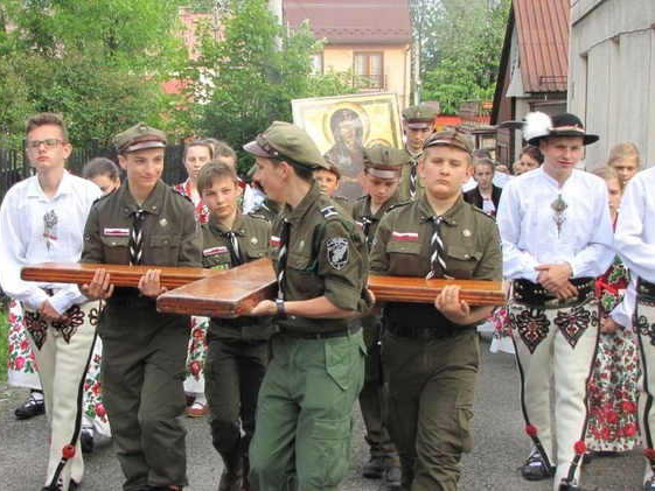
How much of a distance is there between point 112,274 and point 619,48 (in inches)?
418

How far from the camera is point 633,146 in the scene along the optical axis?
26.3 feet

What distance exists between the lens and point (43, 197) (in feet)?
20.7

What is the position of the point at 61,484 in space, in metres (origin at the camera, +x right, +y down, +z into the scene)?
(-1.61, 1.44, 6.05)

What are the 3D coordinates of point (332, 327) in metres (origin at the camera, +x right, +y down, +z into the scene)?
(0.02, 0.37, 4.60)

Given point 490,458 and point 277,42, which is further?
point 277,42

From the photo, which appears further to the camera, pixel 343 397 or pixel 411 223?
pixel 411 223

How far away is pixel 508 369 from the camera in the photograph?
9.55 meters

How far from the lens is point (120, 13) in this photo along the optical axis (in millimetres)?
19119

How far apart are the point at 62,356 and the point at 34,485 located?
35.4 inches

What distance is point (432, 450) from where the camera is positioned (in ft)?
16.3

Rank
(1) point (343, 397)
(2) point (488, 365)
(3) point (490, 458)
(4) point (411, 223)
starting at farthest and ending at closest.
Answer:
(2) point (488, 365) > (3) point (490, 458) > (4) point (411, 223) > (1) point (343, 397)

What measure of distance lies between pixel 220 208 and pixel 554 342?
227cm

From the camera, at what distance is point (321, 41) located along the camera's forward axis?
17.5 meters

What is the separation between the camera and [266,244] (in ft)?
22.0

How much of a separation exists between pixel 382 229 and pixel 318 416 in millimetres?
1356

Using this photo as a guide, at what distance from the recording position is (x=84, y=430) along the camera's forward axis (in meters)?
7.11

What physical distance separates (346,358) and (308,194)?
773 millimetres

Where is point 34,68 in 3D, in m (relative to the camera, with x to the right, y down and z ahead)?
(-4.94, -2.99, 16.88)

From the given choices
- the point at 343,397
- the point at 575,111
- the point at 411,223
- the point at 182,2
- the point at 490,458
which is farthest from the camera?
the point at 182,2

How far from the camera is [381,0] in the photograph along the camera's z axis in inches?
2445

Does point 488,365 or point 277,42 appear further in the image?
point 277,42

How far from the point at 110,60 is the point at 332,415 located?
1551cm
